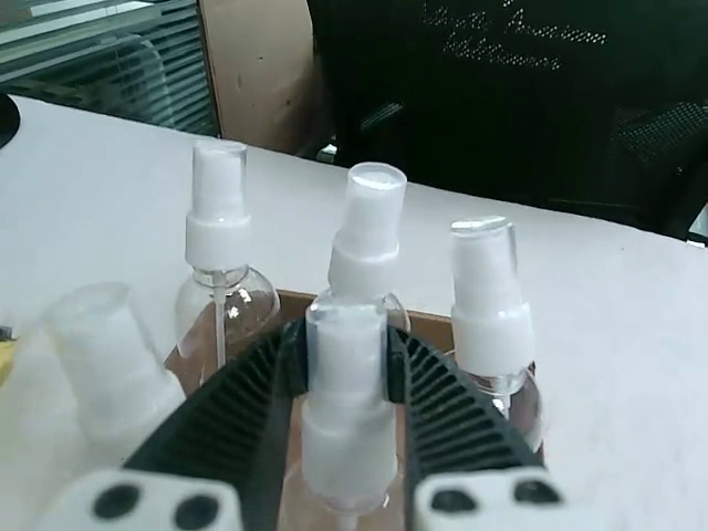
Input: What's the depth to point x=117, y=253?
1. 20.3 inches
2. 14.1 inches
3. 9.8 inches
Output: 2.
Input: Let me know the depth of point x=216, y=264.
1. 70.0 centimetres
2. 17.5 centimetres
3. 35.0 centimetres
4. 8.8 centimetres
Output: 2.
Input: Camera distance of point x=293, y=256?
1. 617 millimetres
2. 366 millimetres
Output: 2.
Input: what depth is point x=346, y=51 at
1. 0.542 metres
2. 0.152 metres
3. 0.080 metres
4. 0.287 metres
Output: 1.
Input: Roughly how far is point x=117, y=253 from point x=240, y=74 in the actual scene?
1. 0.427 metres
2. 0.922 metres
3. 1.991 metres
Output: 2.
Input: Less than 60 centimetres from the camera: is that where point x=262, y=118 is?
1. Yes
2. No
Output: 2.
